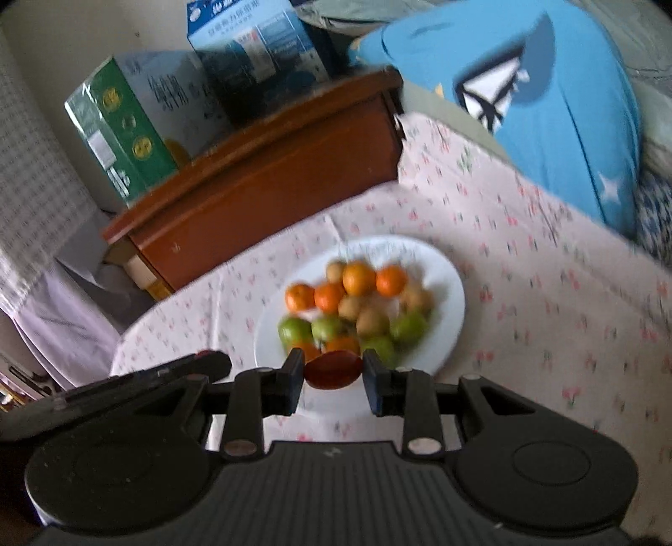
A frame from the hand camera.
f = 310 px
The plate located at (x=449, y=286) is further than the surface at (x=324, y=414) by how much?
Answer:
37mm
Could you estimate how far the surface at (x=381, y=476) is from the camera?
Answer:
48mm
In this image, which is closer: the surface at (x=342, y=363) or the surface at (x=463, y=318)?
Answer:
The surface at (x=342, y=363)
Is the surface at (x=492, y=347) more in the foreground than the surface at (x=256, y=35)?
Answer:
Yes
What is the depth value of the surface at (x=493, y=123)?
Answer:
195mm
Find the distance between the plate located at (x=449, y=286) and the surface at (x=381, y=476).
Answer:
230mm
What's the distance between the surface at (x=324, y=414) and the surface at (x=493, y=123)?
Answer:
257mm
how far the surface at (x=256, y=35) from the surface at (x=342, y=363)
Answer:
589mm
